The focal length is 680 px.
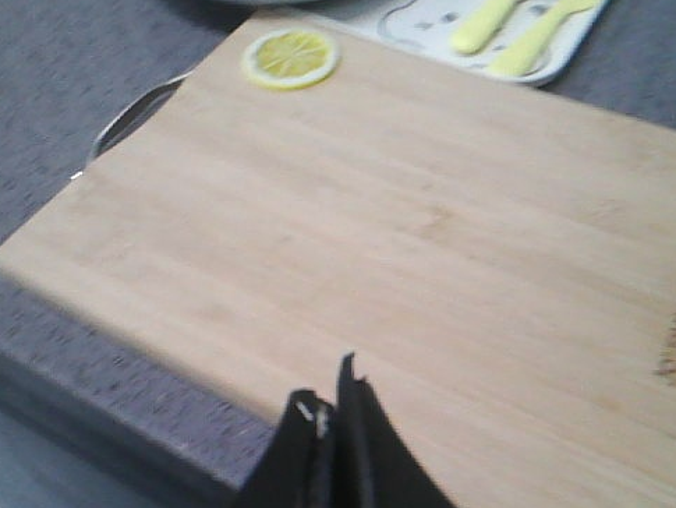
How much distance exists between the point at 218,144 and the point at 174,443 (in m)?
0.169

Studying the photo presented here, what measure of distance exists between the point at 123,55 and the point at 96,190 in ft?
0.472

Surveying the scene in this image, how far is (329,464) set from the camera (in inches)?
3.53

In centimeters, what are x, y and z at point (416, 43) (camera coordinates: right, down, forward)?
(5.2, -14.0, 45.9)

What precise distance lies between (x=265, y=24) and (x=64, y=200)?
0.182 meters

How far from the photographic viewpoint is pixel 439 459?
26.8 cm

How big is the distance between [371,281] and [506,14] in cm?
25.2

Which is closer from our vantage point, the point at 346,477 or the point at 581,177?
the point at 346,477

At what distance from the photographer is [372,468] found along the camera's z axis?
86 millimetres

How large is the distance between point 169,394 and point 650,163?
26.8 cm

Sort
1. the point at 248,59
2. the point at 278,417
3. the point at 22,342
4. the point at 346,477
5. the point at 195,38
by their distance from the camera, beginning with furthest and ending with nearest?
the point at 195,38
the point at 248,59
the point at 22,342
the point at 278,417
the point at 346,477

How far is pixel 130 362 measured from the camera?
31.6cm

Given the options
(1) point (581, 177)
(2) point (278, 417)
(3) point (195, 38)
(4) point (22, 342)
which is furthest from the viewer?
(3) point (195, 38)

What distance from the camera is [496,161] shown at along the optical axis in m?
0.369

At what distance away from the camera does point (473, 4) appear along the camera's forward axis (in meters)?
0.485

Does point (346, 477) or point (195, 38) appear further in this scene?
point (195, 38)

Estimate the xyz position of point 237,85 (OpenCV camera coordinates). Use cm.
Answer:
(-6.1, -10.2, 41.5)

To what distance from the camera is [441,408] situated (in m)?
0.282

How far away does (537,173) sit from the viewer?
0.362 m

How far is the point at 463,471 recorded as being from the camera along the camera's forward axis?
0.265 metres

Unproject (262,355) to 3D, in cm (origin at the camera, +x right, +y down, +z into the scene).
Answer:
(-3.3, 4.4, 30.0)

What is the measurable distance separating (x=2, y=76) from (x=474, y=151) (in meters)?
0.314
